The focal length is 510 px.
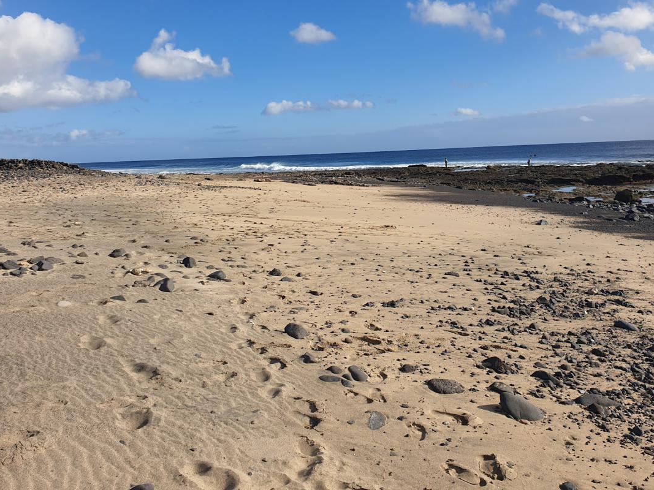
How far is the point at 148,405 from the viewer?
3.57m

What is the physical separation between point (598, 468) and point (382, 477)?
1394 millimetres

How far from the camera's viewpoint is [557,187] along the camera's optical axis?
91.5 feet

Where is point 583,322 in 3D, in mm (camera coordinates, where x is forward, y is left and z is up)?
(5794, -2968, -898)

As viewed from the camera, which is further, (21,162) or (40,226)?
(21,162)

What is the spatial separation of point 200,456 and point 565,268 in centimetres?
719

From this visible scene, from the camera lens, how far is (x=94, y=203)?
14063 mm

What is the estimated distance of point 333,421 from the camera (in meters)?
3.55

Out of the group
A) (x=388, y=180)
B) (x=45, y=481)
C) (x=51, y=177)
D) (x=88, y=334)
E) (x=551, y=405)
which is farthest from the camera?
(x=388, y=180)

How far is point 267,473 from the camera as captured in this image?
2943 millimetres

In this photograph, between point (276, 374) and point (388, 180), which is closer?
point (276, 374)

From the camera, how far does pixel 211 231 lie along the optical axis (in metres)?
10.5

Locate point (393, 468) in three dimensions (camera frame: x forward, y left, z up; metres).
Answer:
(3.06, -0.40, -1.35)

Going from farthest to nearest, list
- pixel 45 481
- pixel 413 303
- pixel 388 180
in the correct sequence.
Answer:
1. pixel 388 180
2. pixel 413 303
3. pixel 45 481

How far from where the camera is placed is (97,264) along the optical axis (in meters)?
7.08

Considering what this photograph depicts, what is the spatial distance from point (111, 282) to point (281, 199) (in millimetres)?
11693

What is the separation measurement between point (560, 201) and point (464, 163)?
4732 centimetres

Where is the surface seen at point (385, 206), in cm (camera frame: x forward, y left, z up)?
(1748, -201, 134)

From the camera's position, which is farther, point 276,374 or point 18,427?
point 276,374

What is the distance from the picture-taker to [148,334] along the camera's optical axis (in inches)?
188

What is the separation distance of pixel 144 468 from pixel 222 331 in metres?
2.11

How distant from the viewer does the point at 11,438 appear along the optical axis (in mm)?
3108

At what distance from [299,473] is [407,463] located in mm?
671
